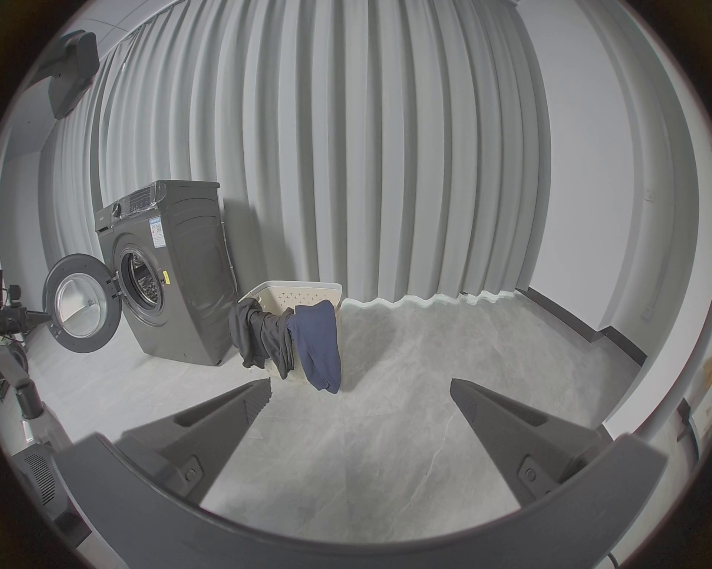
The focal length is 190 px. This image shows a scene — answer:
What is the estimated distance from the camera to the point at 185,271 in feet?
1.992

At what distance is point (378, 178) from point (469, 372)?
110.2cm

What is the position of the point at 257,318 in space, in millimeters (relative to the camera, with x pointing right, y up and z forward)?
(-325, -111, 590)

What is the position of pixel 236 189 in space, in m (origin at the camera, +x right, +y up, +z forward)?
(-0.704, 0.556, 0.956)

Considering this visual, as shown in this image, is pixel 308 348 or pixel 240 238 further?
pixel 240 238

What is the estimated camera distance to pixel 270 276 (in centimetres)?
114.8

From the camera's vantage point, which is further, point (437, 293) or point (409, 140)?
point (437, 293)

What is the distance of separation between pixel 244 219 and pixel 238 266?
0.292m

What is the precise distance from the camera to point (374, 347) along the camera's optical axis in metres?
0.929

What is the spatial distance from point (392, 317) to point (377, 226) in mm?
562

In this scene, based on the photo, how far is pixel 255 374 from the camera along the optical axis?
2.478ft

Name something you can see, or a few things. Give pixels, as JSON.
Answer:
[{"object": "plain white wall", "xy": [585, 185]}]

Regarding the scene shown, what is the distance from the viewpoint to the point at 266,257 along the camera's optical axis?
1.093m

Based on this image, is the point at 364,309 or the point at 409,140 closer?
the point at 409,140

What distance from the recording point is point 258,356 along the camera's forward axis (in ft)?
2.119

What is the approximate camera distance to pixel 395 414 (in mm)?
597

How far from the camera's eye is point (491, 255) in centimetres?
123.0

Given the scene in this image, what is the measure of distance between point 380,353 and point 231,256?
104.2 centimetres
